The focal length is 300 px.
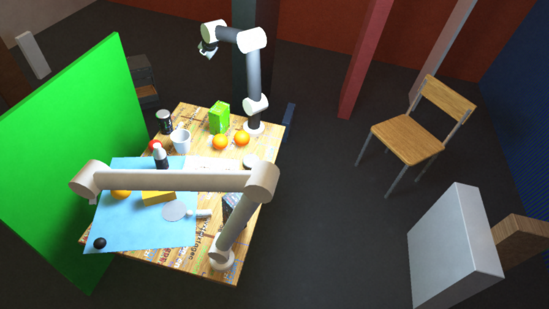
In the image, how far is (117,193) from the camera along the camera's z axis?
119.4 centimetres

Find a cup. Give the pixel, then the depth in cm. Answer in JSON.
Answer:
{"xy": [181, 137], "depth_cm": 145.3}

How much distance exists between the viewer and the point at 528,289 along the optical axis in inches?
81.56

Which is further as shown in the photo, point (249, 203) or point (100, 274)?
point (100, 274)

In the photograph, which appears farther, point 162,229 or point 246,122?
point 246,122

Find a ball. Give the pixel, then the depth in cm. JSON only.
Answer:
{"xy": [100, 243], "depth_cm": 107.4}

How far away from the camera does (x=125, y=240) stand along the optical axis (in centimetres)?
113.0

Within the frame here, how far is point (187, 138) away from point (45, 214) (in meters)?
0.685

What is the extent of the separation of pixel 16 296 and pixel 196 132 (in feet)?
4.777

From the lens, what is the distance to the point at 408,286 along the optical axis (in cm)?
199.9

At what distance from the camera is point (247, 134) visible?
148.0 centimetres

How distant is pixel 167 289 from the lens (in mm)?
1836

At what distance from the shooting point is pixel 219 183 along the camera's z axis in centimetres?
68.7

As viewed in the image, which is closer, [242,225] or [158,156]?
[242,225]

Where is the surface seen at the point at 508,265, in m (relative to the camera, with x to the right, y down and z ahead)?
(1.267, 0.601, 1.609)

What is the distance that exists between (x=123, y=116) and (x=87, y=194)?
3.498ft

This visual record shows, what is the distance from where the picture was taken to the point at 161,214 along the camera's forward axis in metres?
1.218

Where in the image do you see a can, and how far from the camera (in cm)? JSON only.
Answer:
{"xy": [249, 161], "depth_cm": 140.9}

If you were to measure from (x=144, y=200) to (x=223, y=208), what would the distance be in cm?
34.9

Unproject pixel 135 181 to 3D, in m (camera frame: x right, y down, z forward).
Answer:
(-0.333, 0.064, 0.712)
